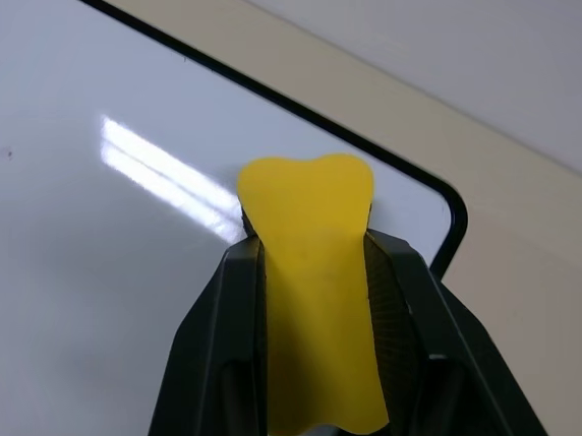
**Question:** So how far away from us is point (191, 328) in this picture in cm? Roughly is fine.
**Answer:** 7

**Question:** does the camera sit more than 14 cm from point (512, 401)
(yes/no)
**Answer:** No

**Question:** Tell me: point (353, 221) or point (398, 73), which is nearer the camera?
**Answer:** point (353, 221)

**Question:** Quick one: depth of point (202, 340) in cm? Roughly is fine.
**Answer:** 7

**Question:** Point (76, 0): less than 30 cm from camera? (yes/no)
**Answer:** Yes

